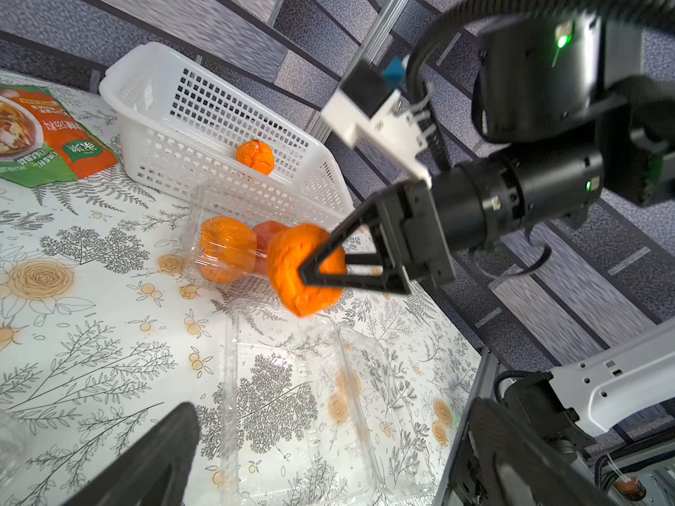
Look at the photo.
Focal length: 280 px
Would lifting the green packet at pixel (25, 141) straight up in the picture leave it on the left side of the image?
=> yes
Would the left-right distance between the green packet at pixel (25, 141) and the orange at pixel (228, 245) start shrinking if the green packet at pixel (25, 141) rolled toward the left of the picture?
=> no
